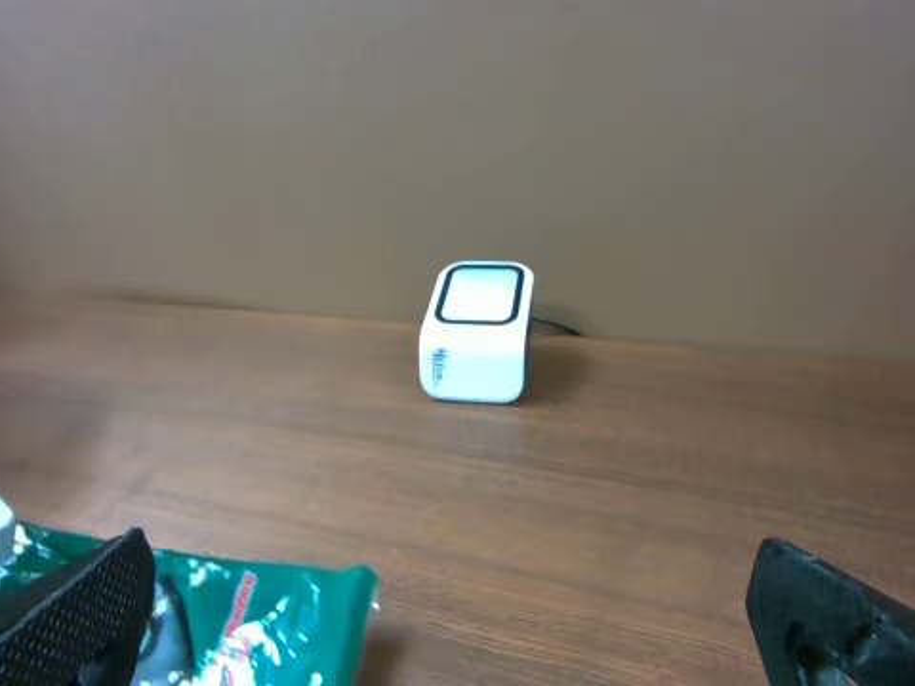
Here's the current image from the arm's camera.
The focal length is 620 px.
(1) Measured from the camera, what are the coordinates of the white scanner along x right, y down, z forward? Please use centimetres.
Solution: (2.2, -2.1, 52.7)
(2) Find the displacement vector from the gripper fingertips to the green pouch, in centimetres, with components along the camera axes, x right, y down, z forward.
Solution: (-9.1, 9.6, 19.3)
